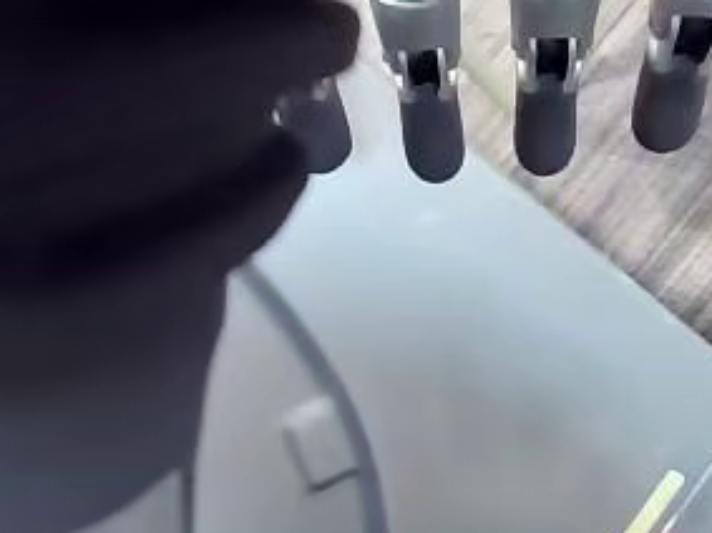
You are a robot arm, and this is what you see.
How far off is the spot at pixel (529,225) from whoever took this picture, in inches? 8.0in
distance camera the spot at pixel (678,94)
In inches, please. 5.6in
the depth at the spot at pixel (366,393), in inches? 8.2in
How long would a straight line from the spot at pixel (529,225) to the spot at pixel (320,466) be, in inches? 3.3in
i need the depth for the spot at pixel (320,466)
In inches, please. 8.4in
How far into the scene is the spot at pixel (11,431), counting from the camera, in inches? 2.7in
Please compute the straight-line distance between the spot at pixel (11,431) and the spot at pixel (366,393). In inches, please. 5.6in
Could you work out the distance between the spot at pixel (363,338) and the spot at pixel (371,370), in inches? 0.4in
